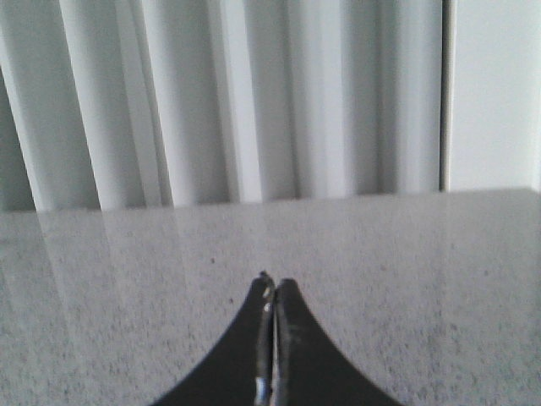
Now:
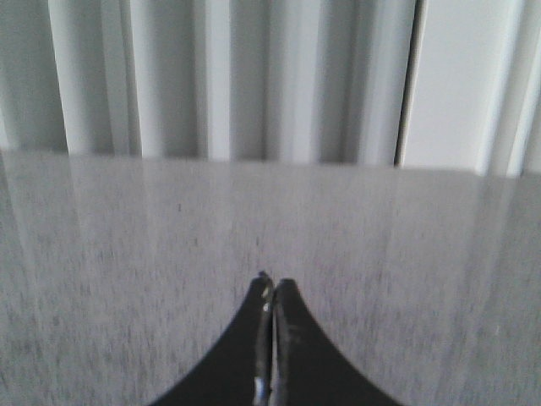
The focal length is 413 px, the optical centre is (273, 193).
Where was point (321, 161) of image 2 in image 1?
[359, 193]
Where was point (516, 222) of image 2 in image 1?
out of view
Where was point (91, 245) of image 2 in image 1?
[121, 308]
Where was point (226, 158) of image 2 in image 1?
[258, 200]
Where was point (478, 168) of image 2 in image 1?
[535, 185]
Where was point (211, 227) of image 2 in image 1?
[247, 277]
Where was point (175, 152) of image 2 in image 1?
[206, 200]
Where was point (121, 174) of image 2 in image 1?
[152, 227]
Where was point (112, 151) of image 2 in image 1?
[143, 205]
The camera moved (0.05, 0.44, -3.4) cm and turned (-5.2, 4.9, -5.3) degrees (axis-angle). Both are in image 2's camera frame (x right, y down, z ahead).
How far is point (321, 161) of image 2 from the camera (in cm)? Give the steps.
Match in image 1: (359, 193)
Lens distortion: small
Corrected for the turn = (359, 193) rotated by (5.2, -4.9, 5.3) degrees = (324, 162)
Shift in x = 324 - 321 = 3 px, too small to triangulate
Estimated depth ≈ 67.8 cm
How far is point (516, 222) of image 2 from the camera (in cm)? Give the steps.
Match in image 1: out of view, so can't triangulate
Estimated depth ≈ 46.6 cm
